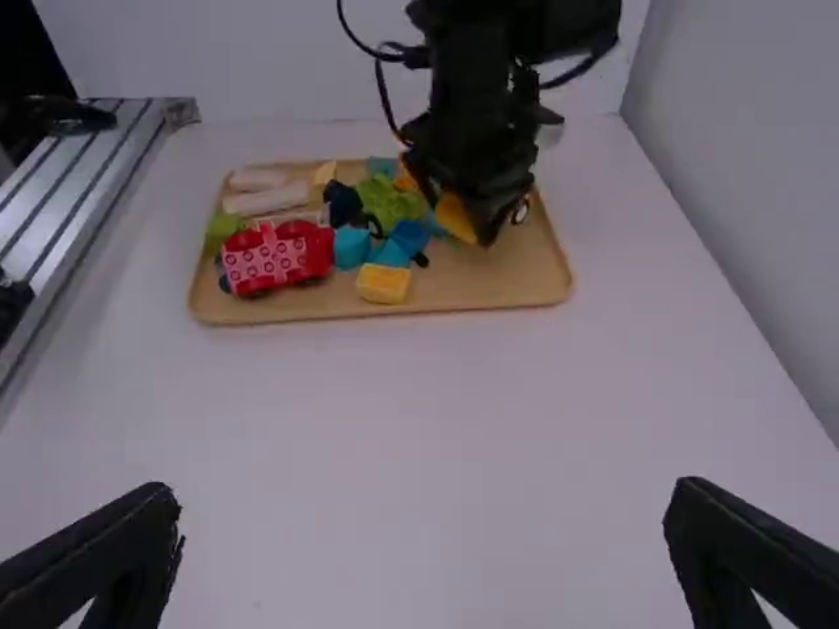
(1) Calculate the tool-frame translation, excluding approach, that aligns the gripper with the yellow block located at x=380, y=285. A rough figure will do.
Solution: left by 4 cm, then down by 11 cm
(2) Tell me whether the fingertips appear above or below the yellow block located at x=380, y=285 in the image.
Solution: below
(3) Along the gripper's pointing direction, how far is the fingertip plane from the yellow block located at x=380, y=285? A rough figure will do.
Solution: approx. 38 cm
